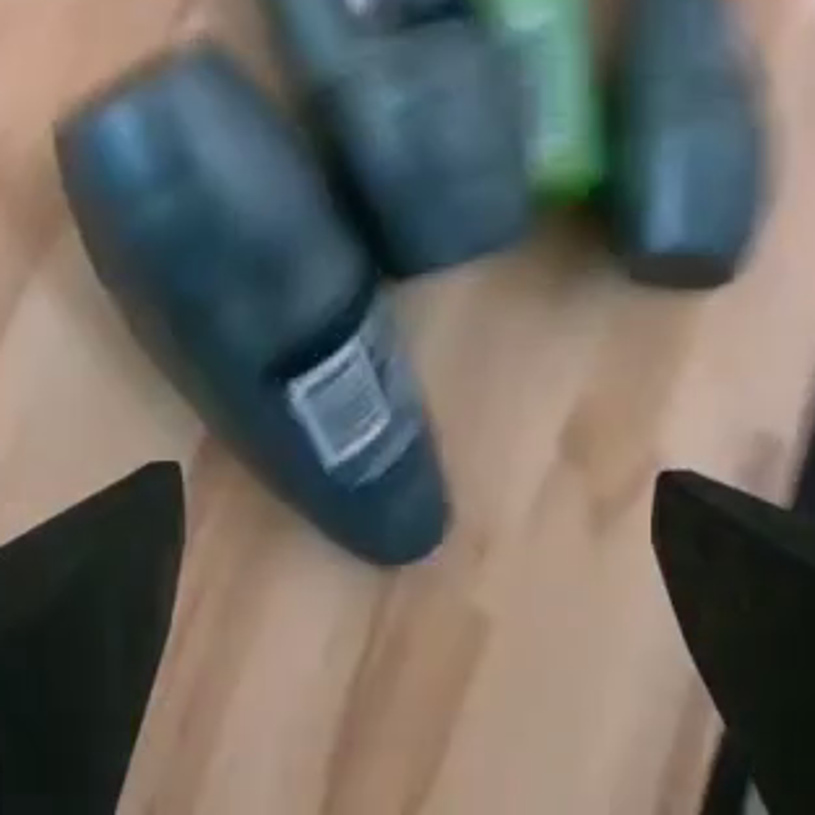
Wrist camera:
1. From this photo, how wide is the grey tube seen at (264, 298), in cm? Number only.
4.4
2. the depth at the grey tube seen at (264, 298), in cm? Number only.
14.6
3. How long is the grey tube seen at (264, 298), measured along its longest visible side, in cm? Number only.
11.4
